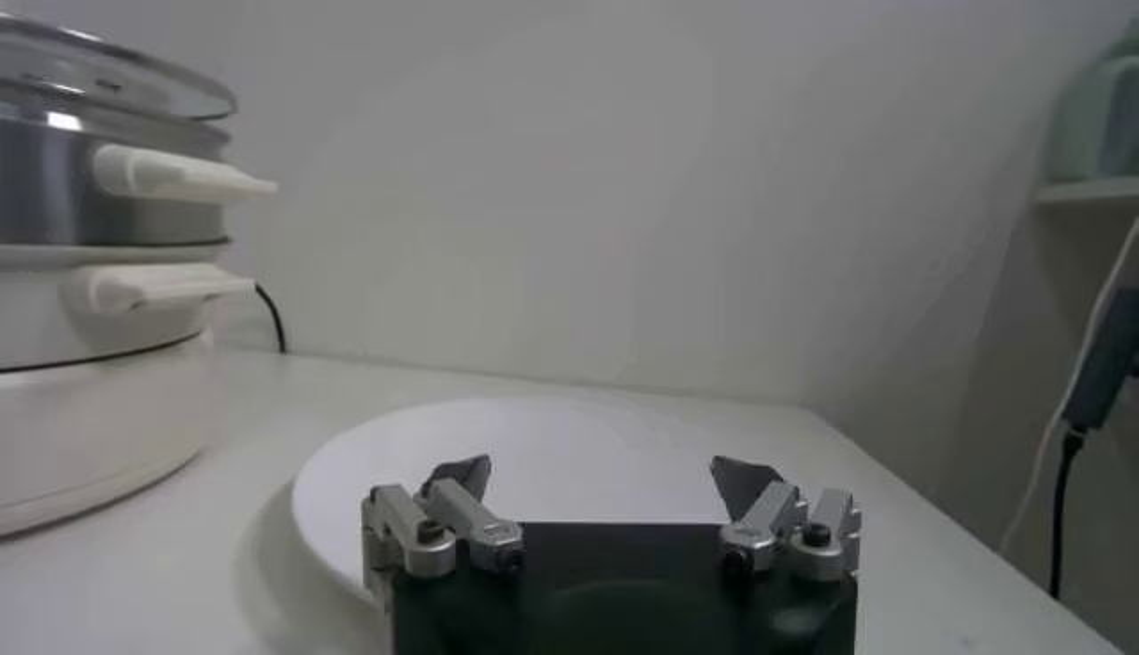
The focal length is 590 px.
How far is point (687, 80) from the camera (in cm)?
64.1
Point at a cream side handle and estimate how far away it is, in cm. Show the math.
Pixel: (178, 173)
Endpoints: (181, 201), (187, 157)
Span in the image = sqrt((187 - 181)**2 + (201 - 157)**2) = 44 px
Physical span ~ 2.3 cm
Depth = focal length * physical span / span in the image = 590 * 2.3 / 44 = 30.8 cm
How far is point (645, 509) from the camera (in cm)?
38.2
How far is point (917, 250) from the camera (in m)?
0.693
